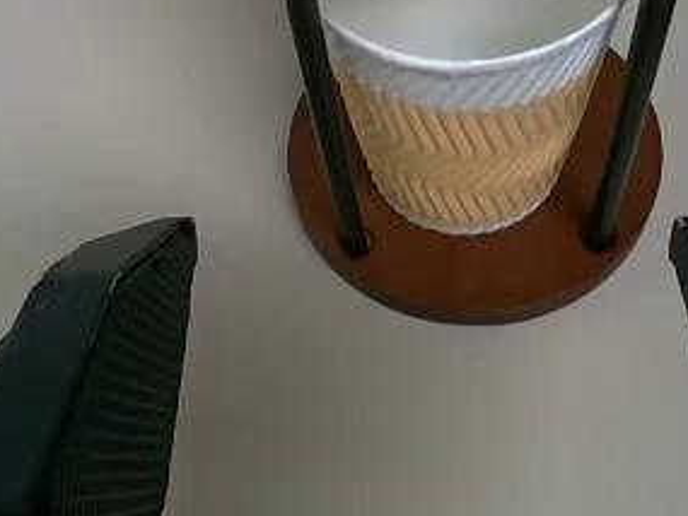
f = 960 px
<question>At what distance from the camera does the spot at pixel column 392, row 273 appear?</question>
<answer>The depth is 24.9 cm.</answer>
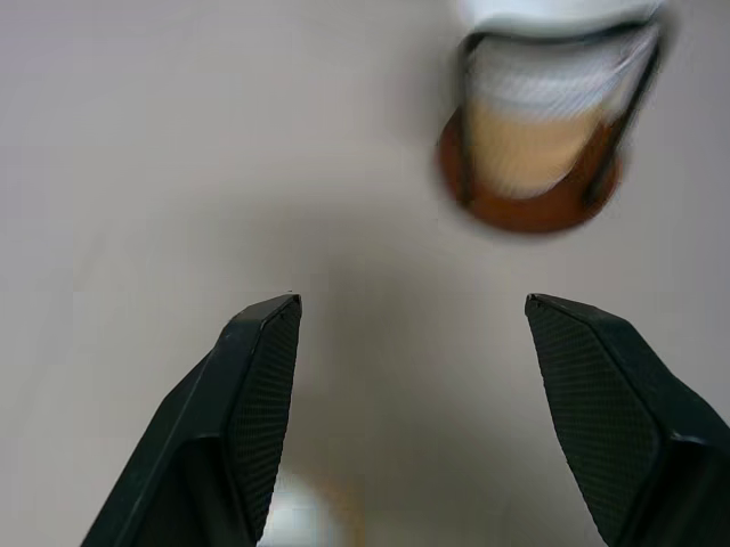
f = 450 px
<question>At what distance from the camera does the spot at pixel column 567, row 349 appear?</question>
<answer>The depth is 8.4 cm.</answer>
